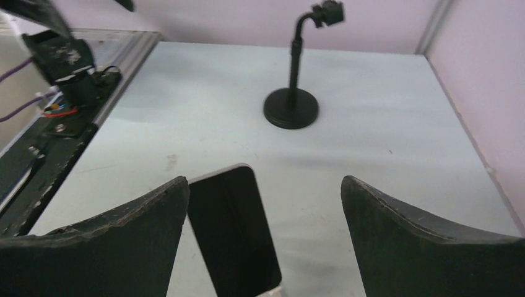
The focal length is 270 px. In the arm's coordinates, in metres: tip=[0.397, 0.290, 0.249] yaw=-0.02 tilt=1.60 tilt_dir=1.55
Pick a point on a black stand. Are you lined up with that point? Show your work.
Black stand: at (290, 103)
Where the gripper would land, going straight down: (259, 270)
Offset right in the image ≈ 0.058 m
Offset up in the image ≈ 0.326 m
Image right, in the arm's axes = (cos(yaw), sin(yaw)) = (cos(-0.02), sin(-0.02)) = (1.000, -0.020)
Image up, in the arm's axes = (-sin(yaw), cos(yaw)) = (0.020, 1.000)
Move = offset right × image right + offset up × image up = 0.058 × (1.000, -0.020) + 0.326 × (0.020, 1.000) = (0.065, 0.325) m
New position = tip + move = (0.397, 0.290) + (0.065, 0.325) = (0.462, 0.615) m
Length of the move = √(0.065² + 0.325²) = 0.331 m
Lined up (within 0.02 m)? 0.331 ≥ 0.02, so no
